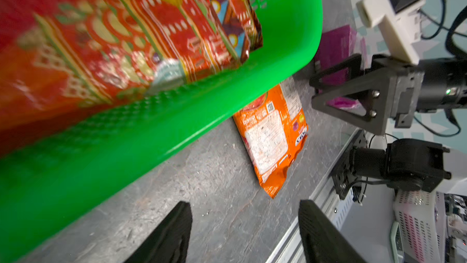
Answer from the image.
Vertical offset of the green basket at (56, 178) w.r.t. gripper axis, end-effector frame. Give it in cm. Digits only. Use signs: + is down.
-4.5
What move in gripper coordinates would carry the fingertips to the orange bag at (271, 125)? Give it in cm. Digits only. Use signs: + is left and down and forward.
[-4.1, 3.2, 14.2]
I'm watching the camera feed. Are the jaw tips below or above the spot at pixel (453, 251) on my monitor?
above
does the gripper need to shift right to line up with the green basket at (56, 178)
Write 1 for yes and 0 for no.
0
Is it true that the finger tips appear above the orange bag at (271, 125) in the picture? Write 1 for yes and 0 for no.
0
